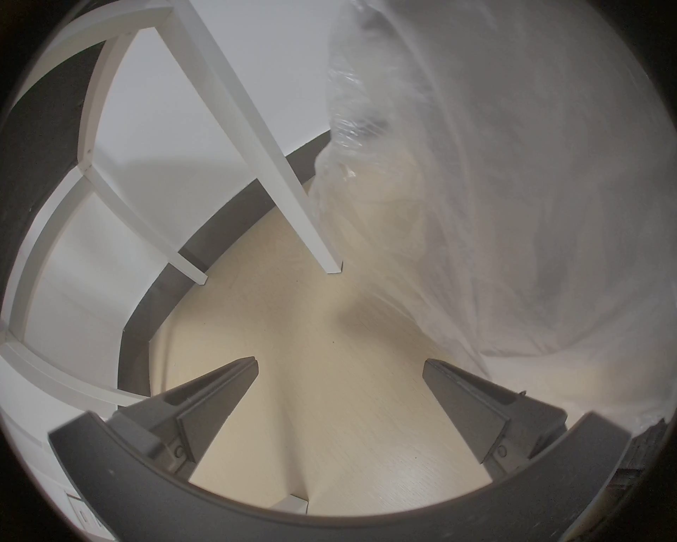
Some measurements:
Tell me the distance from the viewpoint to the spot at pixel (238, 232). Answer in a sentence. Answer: Along the camera's viewing axis, the spot at pixel (238, 232) is 18.2 in out.
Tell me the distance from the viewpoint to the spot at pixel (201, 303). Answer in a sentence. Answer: Along the camera's viewing axis, the spot at pixel (201, 303) is 14.8 in out.
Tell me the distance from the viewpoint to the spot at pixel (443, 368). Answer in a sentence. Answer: Along the camera's viewing axis, the spot at pixel (443, 368) is 2.7 in out.
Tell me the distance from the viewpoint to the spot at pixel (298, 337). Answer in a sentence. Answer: Along the camera's viewing axis, the spot at pixel (298, 337) is 9.4 in out.
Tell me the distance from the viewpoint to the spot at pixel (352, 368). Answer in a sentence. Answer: Along the camera's viewing axis, the spot at pixel (352, 368) is 7.6 in out.
